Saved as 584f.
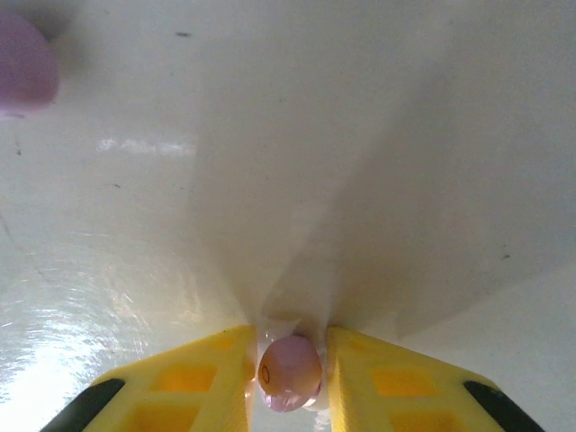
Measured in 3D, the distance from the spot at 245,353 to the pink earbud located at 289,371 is 1.4 centimetres.
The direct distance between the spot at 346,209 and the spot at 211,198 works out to 2.5 centimetres.
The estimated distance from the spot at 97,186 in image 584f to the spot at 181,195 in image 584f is 1.6 centimetres.
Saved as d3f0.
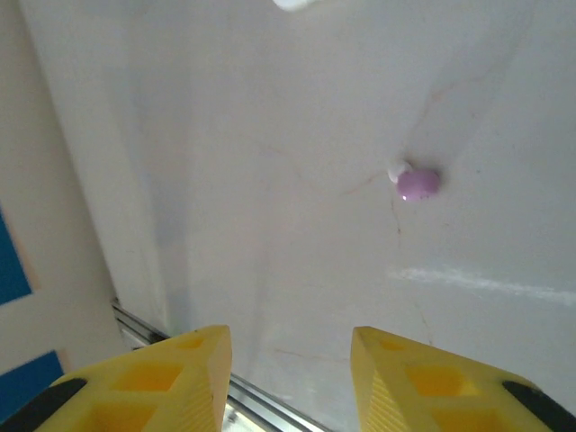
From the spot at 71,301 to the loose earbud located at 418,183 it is 76.5 centimetres.
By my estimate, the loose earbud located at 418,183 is 17.9 centimetres from the camera.
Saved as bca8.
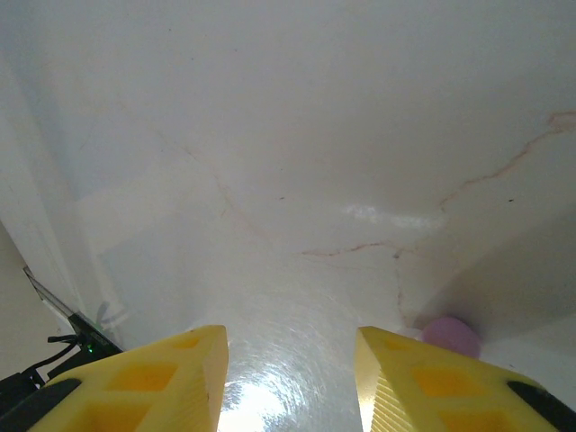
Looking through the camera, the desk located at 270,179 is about 12.0 centimetres away.
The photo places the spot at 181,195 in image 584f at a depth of 6.7 centimetres.
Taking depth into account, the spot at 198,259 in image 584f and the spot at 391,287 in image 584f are 4.3 centimetres apart.
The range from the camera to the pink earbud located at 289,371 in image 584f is 8.3 centimetres.
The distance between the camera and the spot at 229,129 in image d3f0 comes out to 29.2 centimetres.
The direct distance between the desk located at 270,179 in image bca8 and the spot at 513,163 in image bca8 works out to 7.1 centimetres.
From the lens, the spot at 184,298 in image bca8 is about 21.7 centimetres away.
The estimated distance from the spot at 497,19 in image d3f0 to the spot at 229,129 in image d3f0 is 20.0 centimetres.
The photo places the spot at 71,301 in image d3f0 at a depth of 71.8 centimetres.
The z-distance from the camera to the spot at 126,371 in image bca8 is 6.9 centimetres.
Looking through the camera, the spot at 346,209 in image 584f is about 6.5 centimetres away.
